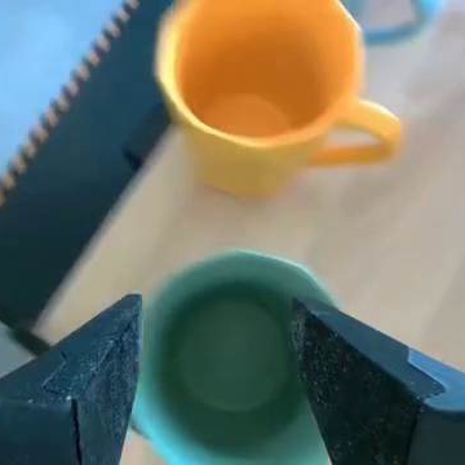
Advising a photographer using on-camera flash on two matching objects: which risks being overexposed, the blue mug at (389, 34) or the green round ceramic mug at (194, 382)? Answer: the green round ceramic mug
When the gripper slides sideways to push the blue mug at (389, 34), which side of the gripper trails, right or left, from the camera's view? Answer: left
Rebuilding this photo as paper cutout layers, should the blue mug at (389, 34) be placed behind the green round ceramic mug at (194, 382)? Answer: yes
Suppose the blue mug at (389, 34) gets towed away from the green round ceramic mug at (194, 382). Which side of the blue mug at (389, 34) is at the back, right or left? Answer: left
